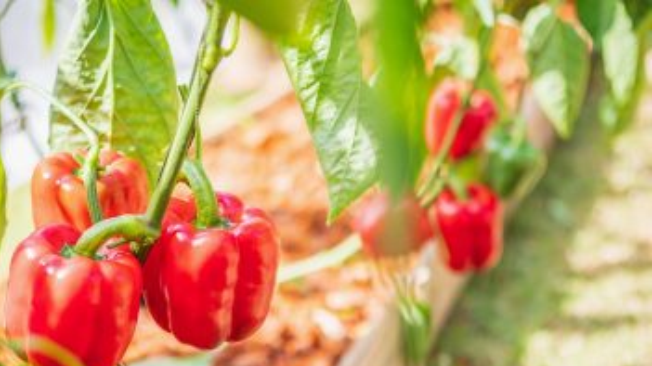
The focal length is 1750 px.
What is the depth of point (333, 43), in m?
0.95
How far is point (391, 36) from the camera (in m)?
0.59
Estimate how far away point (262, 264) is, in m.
1.12
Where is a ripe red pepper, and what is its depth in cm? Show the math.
Position in the image: (71, 301)
Edge pixels: (25, 240), (117, 361)
Span in the image = sqrt((117 - 25)^2 + (361 - 240)^2) = 152 px
True span ≈ 8.9 cm
Distance from the camera = focal length * true span / span in the image = 1750 * 8.9 / 152 = 102.5 cm
